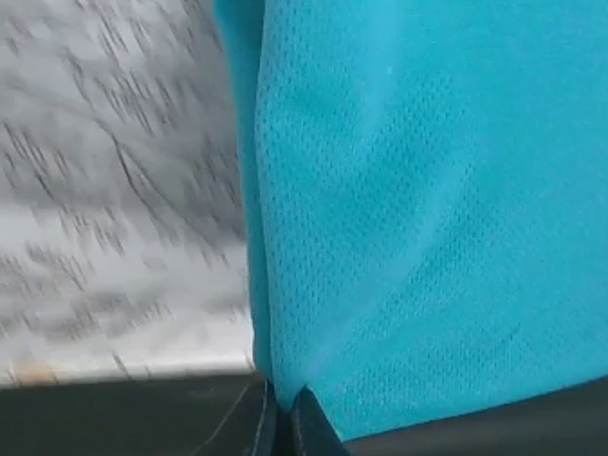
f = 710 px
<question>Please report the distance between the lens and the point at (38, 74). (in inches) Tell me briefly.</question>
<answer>The camera is 5.7 in from the point at (38, 74).</answer>
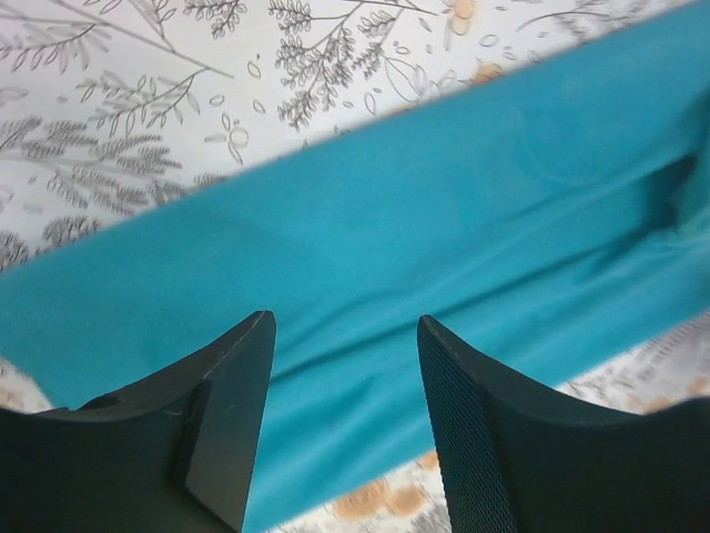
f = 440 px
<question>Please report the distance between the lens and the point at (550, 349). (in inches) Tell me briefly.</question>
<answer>The camera is 11.8 in from the point at (550, 349).</answer>
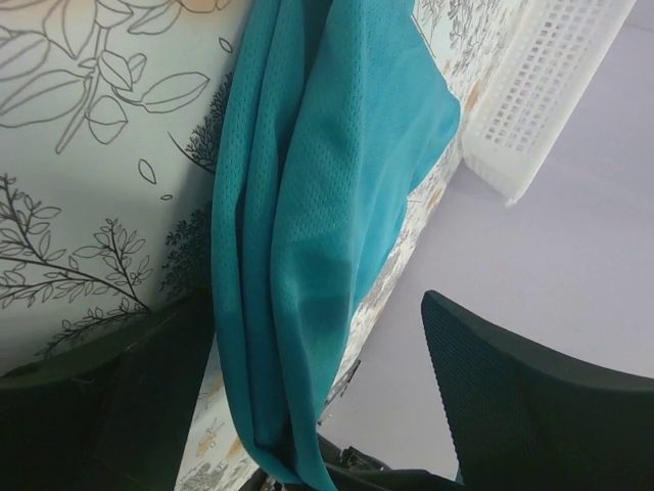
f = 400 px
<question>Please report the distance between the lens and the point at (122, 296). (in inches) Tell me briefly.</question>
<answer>The camera is 4.4 in from the point at (122, 296).</answer>
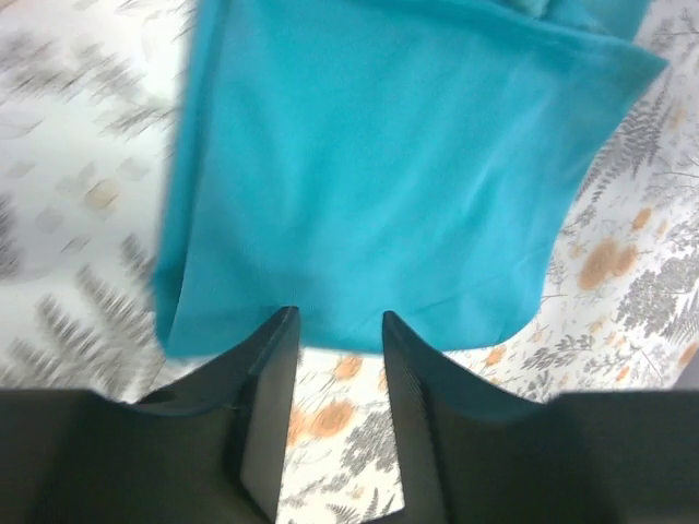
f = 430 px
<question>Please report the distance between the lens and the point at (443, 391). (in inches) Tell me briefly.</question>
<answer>The camera is 3.0 in from the point at (443, 391).</answer>
